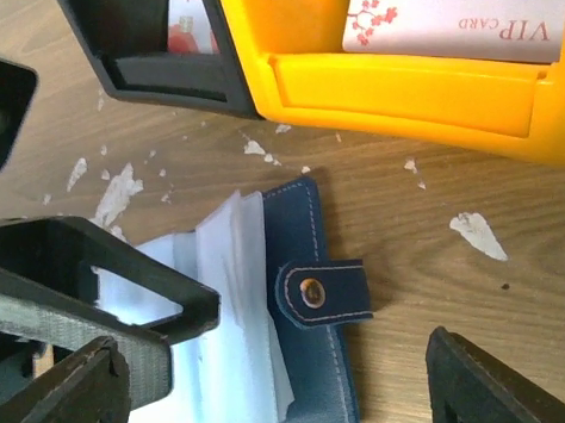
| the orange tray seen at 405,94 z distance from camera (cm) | 15 |
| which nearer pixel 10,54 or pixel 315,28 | pixel 315,28 |
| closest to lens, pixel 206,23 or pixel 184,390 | pixel 184,390 |
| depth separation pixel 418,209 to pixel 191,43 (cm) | 8 |
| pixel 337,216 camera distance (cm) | 20 |
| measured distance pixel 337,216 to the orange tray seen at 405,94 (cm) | 7 |
